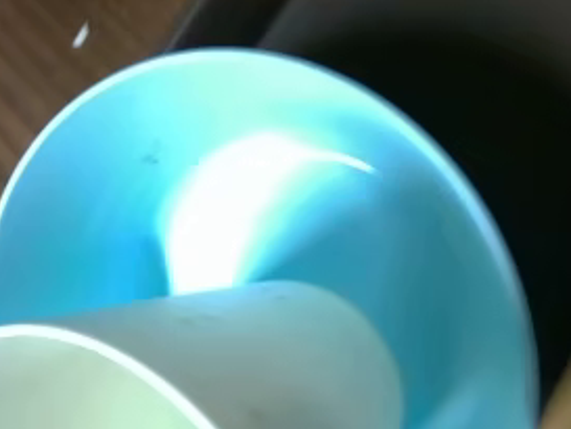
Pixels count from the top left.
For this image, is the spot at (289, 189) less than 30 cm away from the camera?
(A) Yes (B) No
(A)
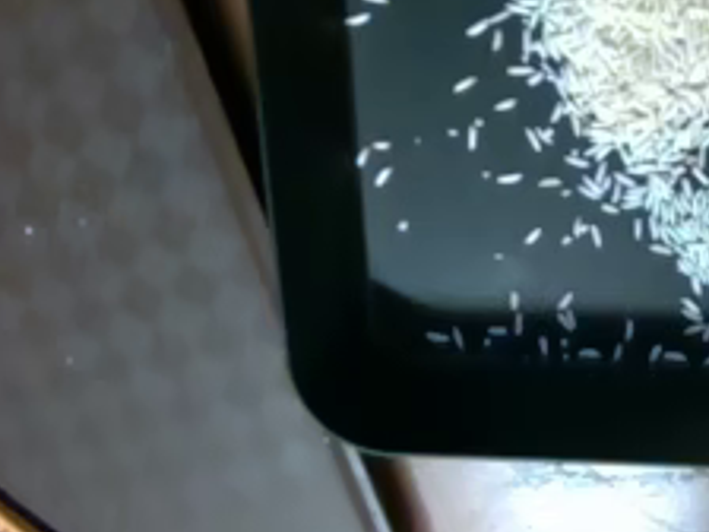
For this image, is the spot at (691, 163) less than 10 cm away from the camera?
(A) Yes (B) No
(B)
